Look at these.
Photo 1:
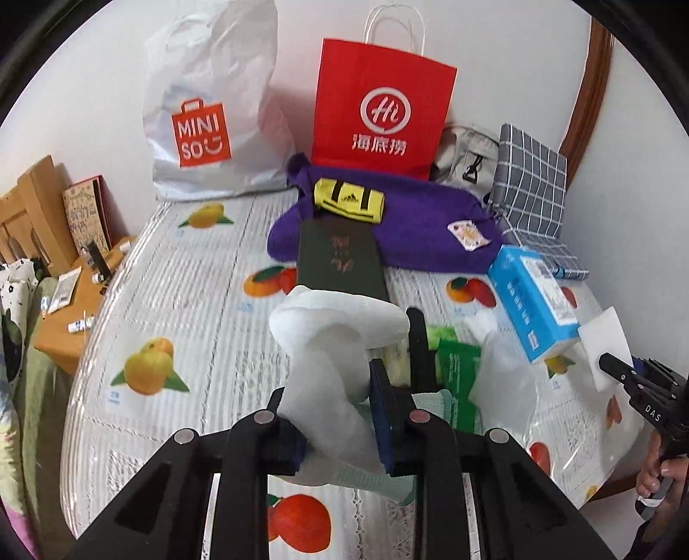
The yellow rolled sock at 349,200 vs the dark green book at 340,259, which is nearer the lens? dark green book
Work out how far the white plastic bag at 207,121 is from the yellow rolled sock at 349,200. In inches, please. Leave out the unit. 9.6
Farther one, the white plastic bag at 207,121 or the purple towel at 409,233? purple towel
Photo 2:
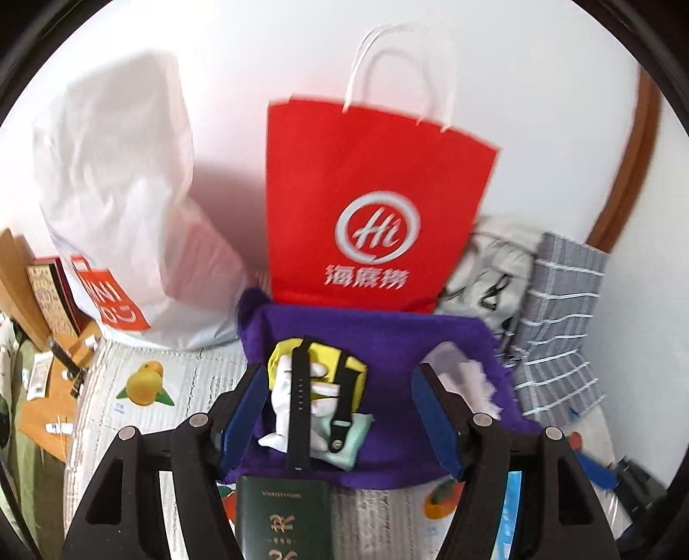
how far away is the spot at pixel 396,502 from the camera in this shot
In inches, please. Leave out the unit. 8.5
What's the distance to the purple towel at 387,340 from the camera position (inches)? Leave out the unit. 13.9
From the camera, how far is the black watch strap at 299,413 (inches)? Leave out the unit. 8.9
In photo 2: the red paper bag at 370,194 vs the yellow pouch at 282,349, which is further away yellow pouch
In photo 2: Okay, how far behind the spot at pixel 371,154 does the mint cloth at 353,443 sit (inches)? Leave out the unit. 1.6
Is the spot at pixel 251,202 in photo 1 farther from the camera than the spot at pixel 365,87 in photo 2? yes
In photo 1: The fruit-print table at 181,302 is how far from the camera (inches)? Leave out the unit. 10.1
